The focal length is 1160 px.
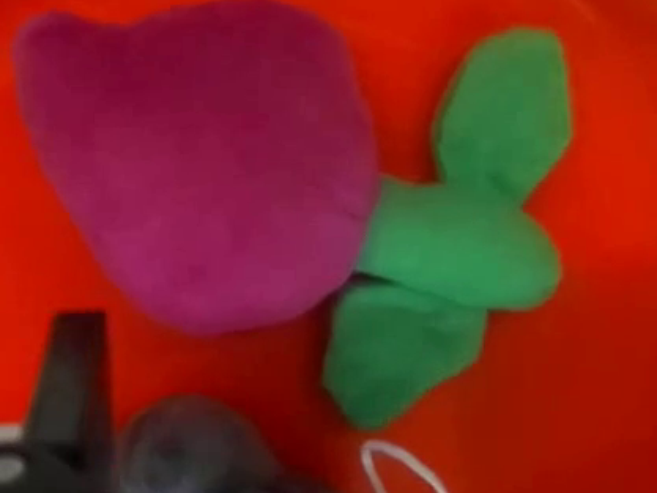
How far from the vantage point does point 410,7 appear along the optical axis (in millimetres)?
235

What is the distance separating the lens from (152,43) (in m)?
0.200

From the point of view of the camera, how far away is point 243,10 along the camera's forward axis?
0.682 feet

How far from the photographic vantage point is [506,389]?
0.249m

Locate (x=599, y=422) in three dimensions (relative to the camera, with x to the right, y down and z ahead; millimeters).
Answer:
(56, 37, 249)

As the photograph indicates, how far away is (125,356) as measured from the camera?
0.802ft

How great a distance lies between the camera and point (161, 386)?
24.6 cm

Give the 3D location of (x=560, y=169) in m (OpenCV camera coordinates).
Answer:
(0.047, -0.016, 0.241)

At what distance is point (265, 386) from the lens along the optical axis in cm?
24.6

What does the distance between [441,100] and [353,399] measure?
64 mm

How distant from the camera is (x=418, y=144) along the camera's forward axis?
0.791 ft

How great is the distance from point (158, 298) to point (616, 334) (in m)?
0.098

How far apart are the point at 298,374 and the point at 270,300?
4.0 cm

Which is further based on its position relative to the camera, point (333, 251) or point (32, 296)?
point (32, 296)

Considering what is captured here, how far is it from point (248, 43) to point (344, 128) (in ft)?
0.076

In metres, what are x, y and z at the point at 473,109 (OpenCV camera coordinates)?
(0.028, -0.027, 0.232)

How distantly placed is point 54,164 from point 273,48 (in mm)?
44

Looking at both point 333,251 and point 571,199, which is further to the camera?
point 571,199

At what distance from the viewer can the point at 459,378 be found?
248 mm

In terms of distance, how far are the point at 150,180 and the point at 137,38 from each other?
26 millimetres
